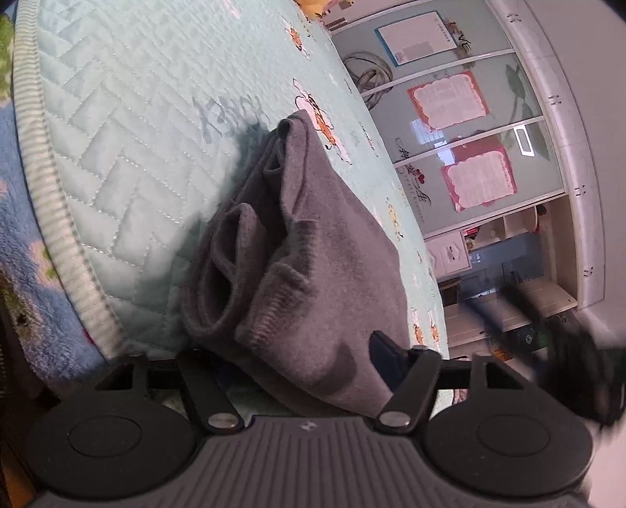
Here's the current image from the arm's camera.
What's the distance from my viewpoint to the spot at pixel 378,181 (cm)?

I'd say 77cm.

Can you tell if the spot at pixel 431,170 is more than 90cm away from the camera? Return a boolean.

true

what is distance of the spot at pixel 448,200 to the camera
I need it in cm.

Maybe 224cm.

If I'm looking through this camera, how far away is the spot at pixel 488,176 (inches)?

Its depth is about 81in.

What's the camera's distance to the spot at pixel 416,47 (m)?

Its depth is about 1.82m.

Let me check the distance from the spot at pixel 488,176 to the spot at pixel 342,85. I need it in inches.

Just about 72in.

